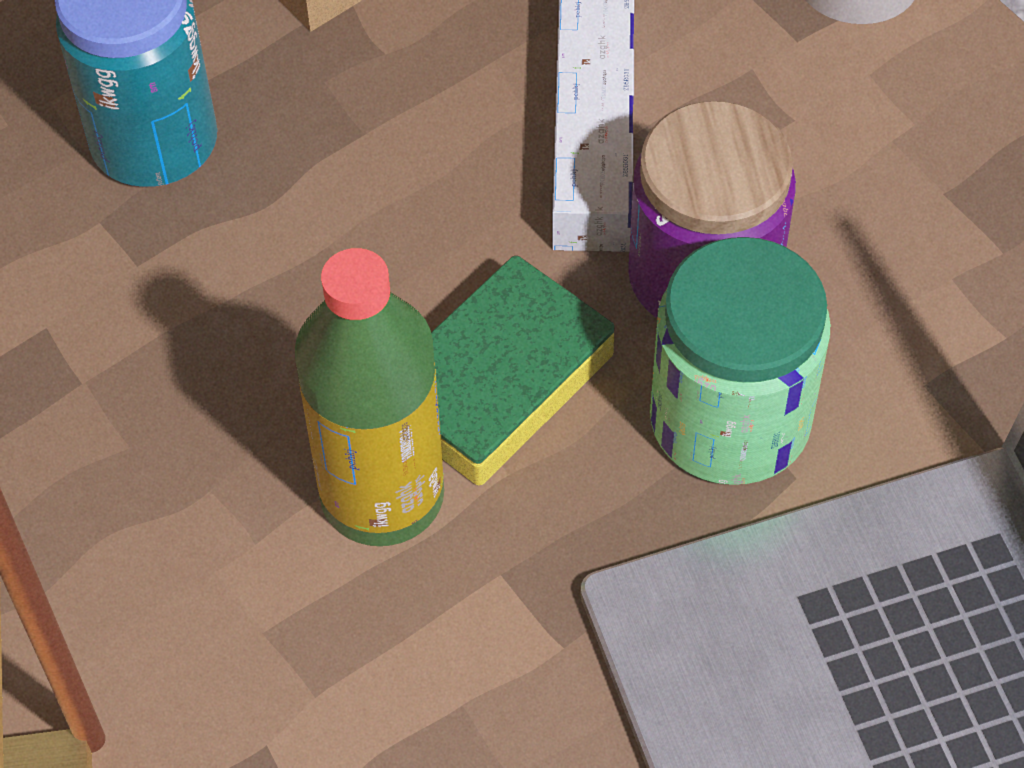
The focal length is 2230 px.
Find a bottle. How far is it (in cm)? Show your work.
Location: (370, 404)
Edge pixels: (303, 403), (436, 391)
Apparent size = √((436 - 303)² + (403 - 391)²) = 134 px
Actual size ≈ 6.3 cm
Distance from the camera = focal length × actual size / apparent size = 2230 × 6.3 / 134 = 104.8 cm
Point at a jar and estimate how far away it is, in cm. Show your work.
Location: (738, 360)
Edge pixels: (655, 351), (822, 370)
Apparent size = √((822 - 655)² + (370 - 351)²) = 168 px
Actual size ≈ 8.3 cm
Distance from the camera = focal length × actual size / apparent size = 2230 × 8.3 / 168 = 110.2 cm
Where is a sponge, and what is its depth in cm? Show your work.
Location: (511, 364)
Edge pixels: (451, 314), (552, 415)
Apparent size = √((552 - 451)² + (415 - 314)²) = 143 px
Actual size ≈ 7.7 cm
Distance from the camera = focal length × actual size / apparent size = 2230 × 7.7 / 143 = 120.1 cm
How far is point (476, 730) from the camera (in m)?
1.095
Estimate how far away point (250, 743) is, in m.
1.093
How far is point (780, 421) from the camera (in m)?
1.113
